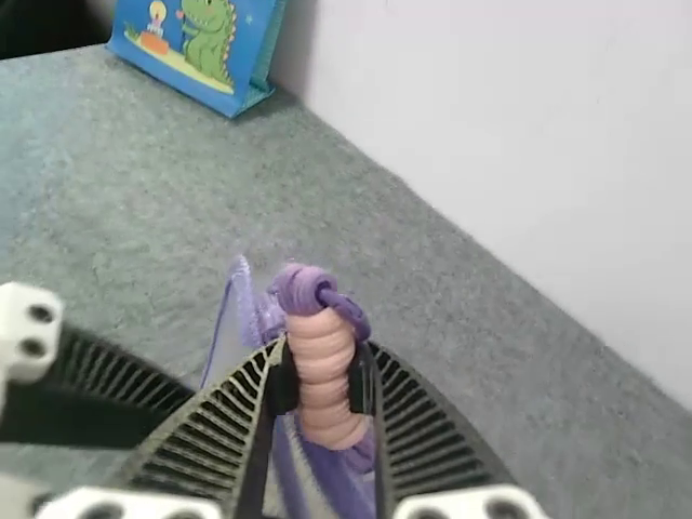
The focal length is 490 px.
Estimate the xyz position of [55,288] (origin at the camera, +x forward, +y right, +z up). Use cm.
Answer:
(36.7, -22.6, -2.1)

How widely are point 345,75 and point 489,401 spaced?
1.247 feet

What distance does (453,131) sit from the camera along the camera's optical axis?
0.497 metres

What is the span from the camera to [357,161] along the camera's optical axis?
22.13 inches

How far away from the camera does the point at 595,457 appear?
0.392 metres

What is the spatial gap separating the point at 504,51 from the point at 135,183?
14.01 inches

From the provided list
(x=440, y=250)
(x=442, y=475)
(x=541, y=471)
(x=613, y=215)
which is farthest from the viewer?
(x=440, y=250)

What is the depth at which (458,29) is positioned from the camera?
45.4cm

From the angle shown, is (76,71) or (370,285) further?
(76,71)

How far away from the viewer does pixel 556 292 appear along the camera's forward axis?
0.490m

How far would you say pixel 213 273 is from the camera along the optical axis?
41.1cm

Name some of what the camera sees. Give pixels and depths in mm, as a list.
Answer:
- white wall (519, 129): 453 mm
- blue dinosaur card (199, 37): 541 mm

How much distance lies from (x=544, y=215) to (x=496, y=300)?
0.304 ft

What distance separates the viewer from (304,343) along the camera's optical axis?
0.125 meters

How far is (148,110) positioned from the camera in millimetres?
526

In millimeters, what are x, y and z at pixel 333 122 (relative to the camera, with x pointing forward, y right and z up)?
(592, -28, 167)

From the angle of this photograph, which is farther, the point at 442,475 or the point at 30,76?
the point at 30,76

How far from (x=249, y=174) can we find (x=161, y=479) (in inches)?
17.58
